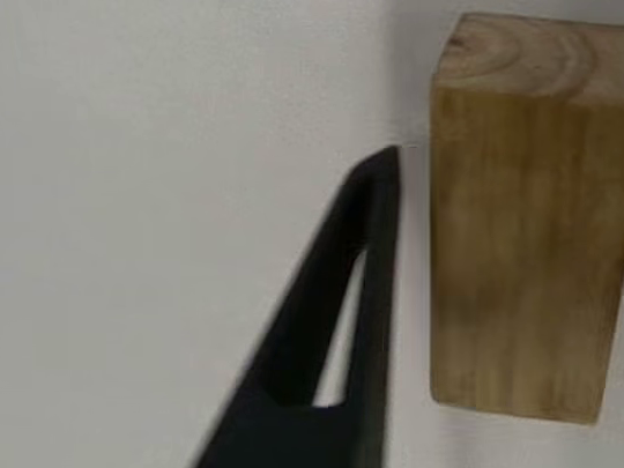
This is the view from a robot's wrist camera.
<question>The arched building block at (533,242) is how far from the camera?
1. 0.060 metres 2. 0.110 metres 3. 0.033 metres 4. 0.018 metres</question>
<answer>2.</answer>
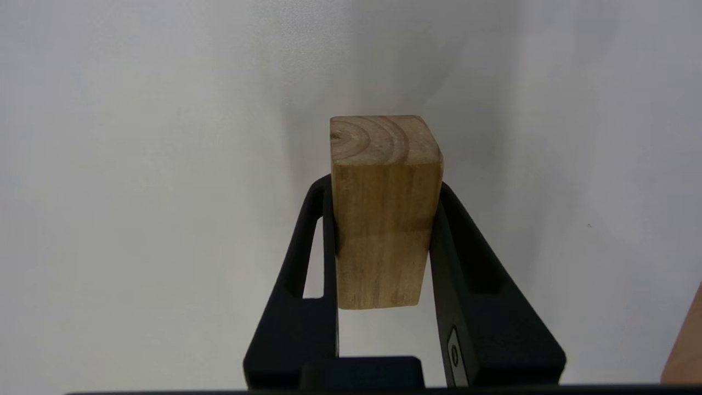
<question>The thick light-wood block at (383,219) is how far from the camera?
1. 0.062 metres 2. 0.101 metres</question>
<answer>2.</answer>
